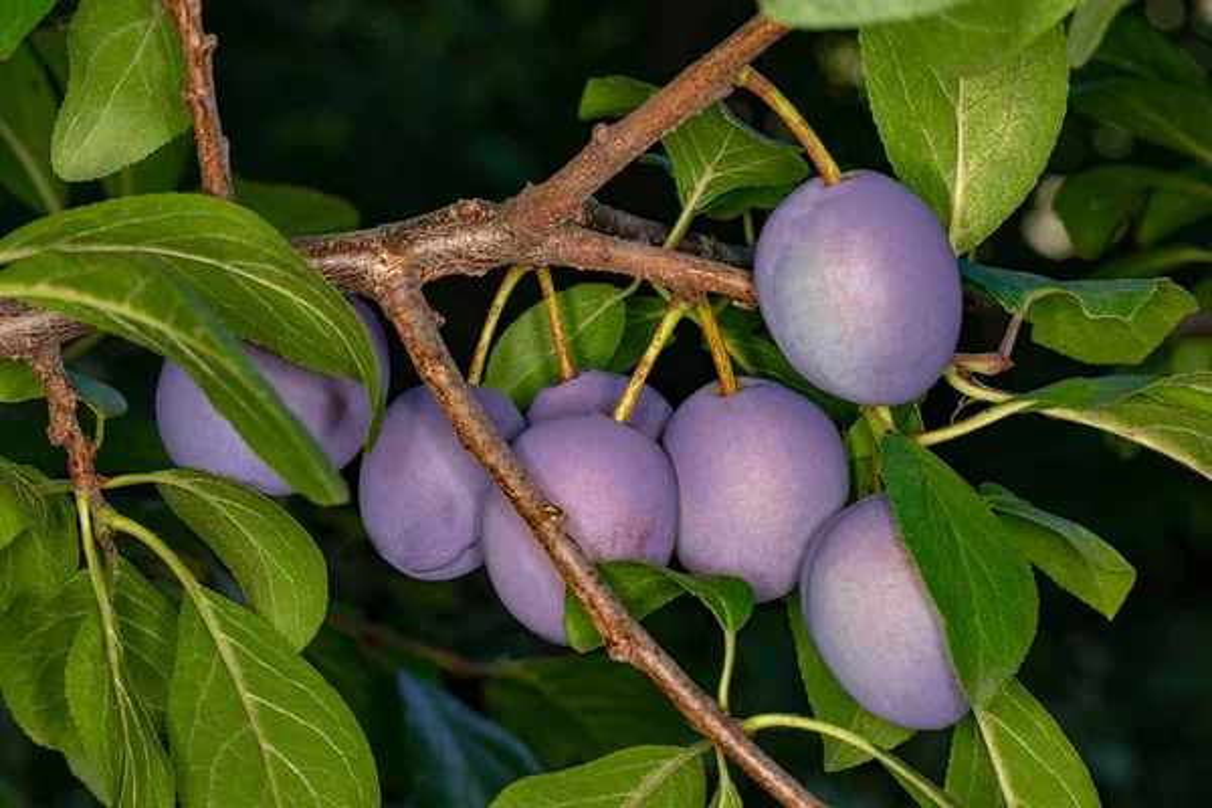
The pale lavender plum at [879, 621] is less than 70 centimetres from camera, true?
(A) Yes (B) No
(A)
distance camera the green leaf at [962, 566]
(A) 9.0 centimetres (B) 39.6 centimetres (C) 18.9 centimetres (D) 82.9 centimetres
(B)
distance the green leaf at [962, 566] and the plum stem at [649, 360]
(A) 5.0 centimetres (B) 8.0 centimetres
(B)
